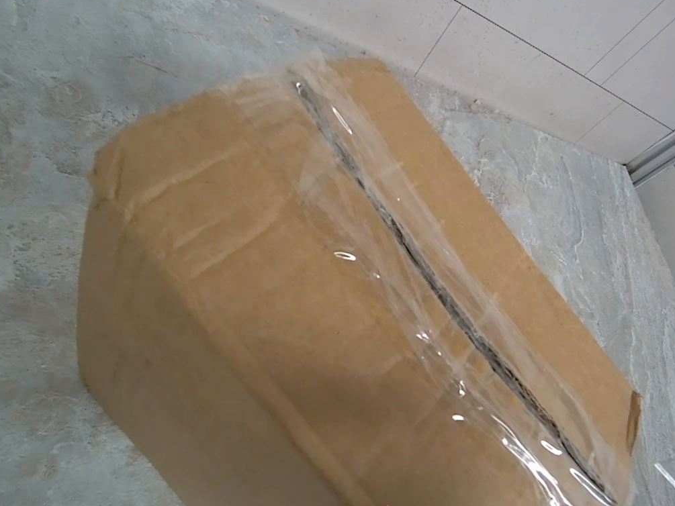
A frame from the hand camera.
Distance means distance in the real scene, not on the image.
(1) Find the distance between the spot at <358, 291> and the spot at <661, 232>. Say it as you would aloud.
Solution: seventy-eight centimetres
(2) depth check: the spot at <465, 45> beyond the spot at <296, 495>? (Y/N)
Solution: Y
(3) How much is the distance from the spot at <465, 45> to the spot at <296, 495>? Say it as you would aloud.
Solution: fifty-one centimetres
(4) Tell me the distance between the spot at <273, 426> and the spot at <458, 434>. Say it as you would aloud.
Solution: five centimetres
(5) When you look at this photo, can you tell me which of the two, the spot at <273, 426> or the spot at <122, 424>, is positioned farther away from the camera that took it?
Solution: the spot at <122, 424>
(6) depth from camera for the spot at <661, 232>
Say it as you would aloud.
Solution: sixty-nine centimetres
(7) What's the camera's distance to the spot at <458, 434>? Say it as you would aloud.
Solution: twelve centimetres
